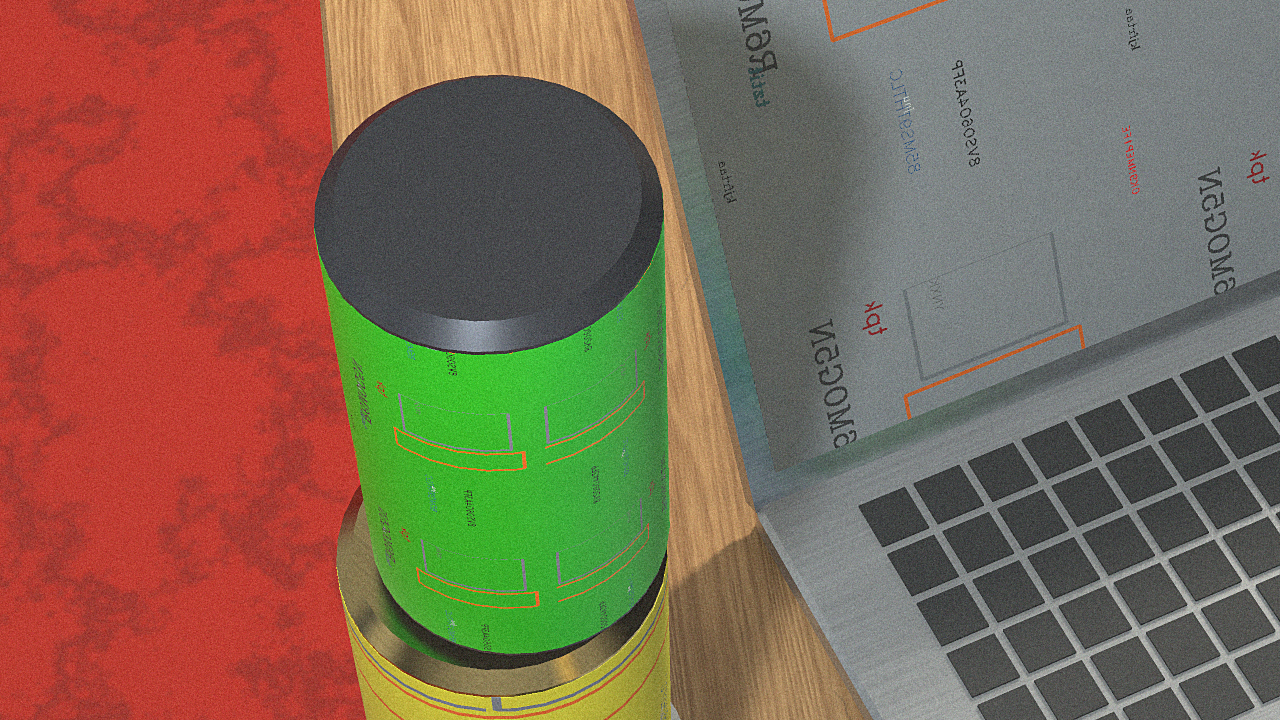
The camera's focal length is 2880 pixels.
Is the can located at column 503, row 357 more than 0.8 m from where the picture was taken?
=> No.
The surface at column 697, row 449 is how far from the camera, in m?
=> Approximately 0.915 m.
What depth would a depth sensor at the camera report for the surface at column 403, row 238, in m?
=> Approximately 0.535 m.
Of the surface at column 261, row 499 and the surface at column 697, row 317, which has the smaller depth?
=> The surface at column 697, row 317.
